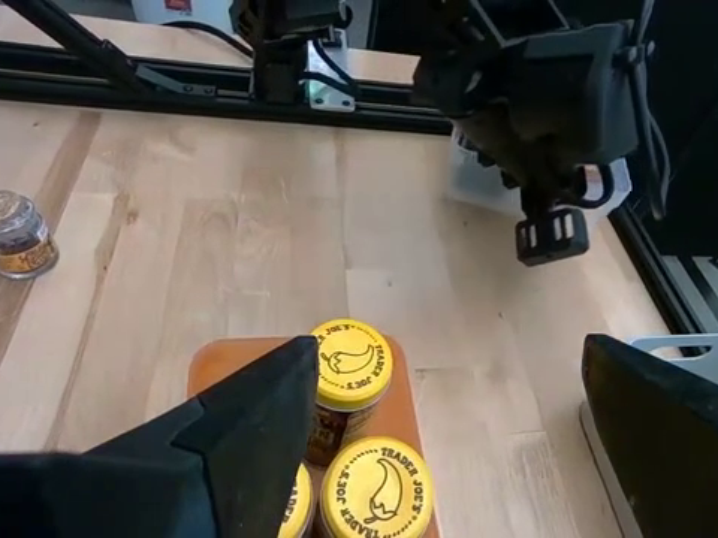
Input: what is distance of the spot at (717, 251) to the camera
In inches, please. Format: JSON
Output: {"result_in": 67.6}
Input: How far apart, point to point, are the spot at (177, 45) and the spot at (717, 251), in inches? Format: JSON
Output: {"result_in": 76.5}
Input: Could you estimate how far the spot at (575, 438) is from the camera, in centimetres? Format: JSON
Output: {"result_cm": 35.1}
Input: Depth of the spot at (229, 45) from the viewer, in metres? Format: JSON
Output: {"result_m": 0.635}
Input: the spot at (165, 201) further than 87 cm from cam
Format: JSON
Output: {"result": false}
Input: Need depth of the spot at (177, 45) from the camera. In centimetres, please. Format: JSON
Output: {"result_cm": 61.9}
